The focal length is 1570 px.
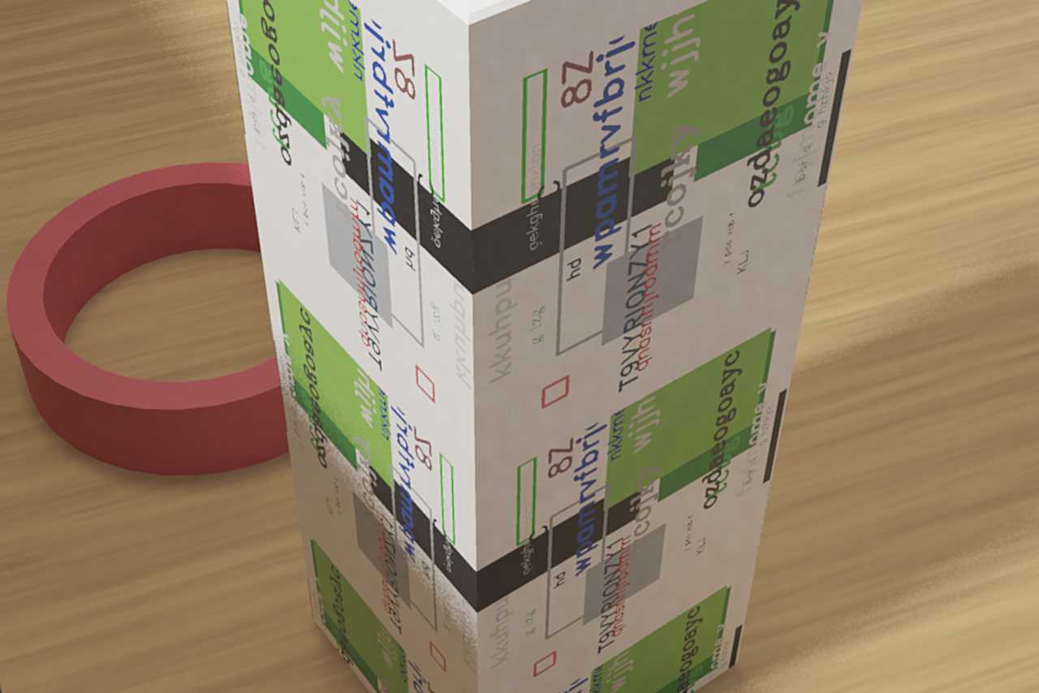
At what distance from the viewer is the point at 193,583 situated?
363mm

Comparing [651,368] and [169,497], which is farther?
[169,497]

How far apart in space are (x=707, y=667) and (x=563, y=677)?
0.170ft

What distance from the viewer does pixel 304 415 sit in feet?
0.975

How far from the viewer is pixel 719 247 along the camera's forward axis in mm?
244

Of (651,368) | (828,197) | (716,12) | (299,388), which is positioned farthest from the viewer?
(828,197)

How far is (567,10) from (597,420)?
0.081m

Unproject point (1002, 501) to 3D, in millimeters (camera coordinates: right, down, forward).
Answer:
(118, 38, 384)

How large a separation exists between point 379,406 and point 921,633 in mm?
158

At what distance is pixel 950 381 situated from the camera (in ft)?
1.352

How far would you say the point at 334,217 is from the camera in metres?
0.243

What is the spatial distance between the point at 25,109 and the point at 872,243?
0.867ft

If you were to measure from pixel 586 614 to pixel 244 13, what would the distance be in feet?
0.411

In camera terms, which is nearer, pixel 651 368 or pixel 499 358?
pixel 499 358

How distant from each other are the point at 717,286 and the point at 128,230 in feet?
0.751

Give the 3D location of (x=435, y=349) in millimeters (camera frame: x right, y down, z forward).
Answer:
(-12, 0, 232)

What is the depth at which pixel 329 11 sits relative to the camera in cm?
21.3

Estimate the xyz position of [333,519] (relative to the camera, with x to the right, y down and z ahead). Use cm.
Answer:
(-3.7, 3.4, 31.0)

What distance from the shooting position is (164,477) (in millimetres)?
386

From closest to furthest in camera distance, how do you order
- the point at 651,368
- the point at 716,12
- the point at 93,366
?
the point at 716,12 < the point at 651,368 < the point at 93,366

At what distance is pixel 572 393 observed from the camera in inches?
9.56

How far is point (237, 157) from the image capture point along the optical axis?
47.7 centimetres
